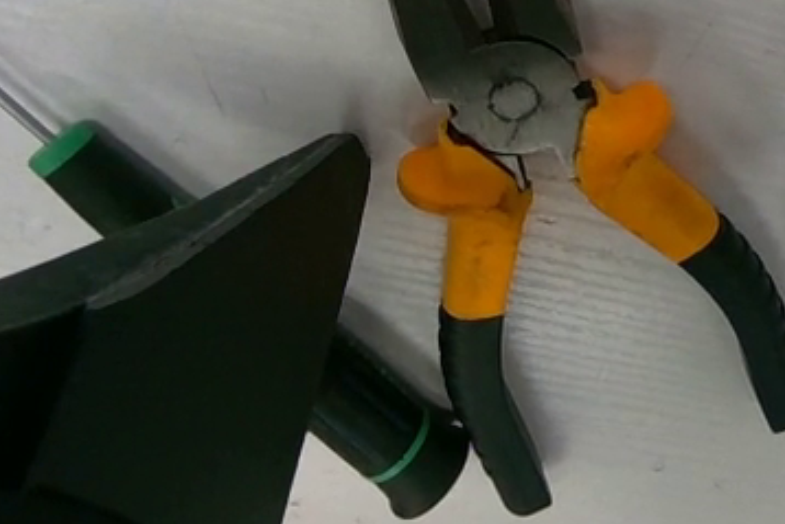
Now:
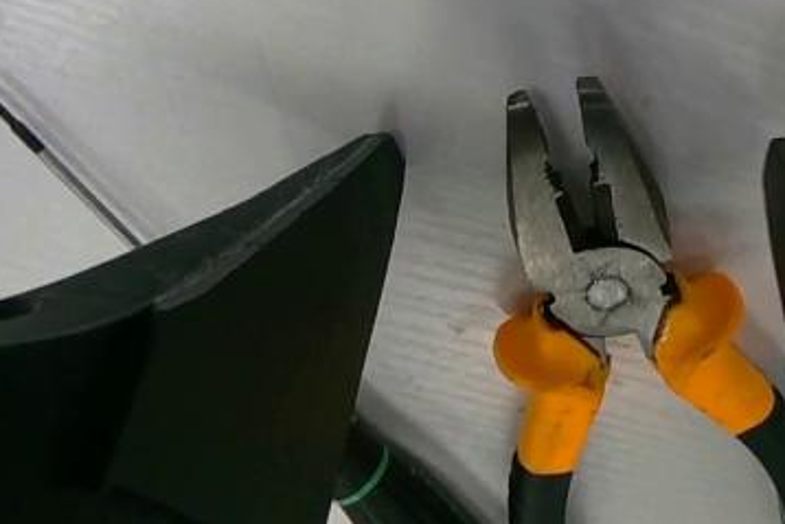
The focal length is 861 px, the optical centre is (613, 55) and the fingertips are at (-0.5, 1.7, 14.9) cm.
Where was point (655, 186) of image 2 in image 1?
out of view
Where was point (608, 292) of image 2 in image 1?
[515, 99]
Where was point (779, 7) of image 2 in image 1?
out of view
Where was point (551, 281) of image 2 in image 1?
[448, 89]
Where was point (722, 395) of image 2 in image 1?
[656, 215]
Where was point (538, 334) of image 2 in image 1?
[445, 157]
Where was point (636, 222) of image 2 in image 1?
[537, 12]
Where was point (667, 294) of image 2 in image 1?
[583, 98]
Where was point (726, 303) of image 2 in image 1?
[652, 108]
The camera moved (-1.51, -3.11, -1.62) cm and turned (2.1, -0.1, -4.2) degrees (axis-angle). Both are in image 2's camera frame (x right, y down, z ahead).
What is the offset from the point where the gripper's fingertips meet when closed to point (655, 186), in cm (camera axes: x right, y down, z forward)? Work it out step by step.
Match in image 1: out of view, so can't triangulate
Estimated depth ≈ 14.9 cm
Right of the camera = (x - centre x) * depth / focal length = (655 - 613) * 14.9 / 861 = 0.7 cm
Down from the camera = (y - centre y) * depth / focal length = (186 - 55) * 14.9 / 861 = 2.3 cm
Offset = (right, down, depth) - fingertips = (0.7, 2.3, 14.9) - (-0.5, 1.7, 14.9) = (1.2, 0.6, 0.0) cm
Between the fingers? yes
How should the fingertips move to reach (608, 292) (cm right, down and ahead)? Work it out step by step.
Match in image 1: (515, 99)
Lens distortion: small
Corrected for the turn = (515, 99) rotated by (-2.1, 0.1, 4.2) degrees = (512, 123)
Disparity in y = 123 - 292 = -169 px
Pixels from centre = 123 - 55 = 68 px
Depth = (focal length * move down - pixels from centre * move ahead) / disparity = (861 * (-3.11) - 68 * (-1.62)) / (-169) = (-2677.71 - (-110.16)) / (-169) = -2567.55 / (-169) = 15.2 cm
Right of the camera = (x - centre x) * depth / focal length = (608 - 613) * 15.2 / 861 = -0.1 cm
Down from the camera = (y - centre y) * depth / focal length = (292 - 55) * 15.2 / 861 = 4.2 cm
Offset = (right, down, depth) - fingertips = (-0.1, 4.2, 15.2) - (-0.5, 1.7, 14.9) = (0.4, 2.5, 0.3) cm
Between the fingers? maybe
